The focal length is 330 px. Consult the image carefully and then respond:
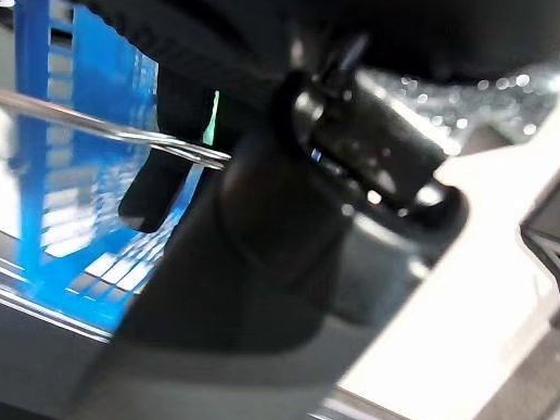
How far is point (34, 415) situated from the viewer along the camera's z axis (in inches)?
18.11

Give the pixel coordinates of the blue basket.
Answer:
(68, 198)

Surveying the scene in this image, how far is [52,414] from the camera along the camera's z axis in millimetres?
466

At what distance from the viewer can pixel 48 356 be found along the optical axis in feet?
1.458

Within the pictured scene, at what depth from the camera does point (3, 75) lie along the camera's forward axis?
0.468 metres
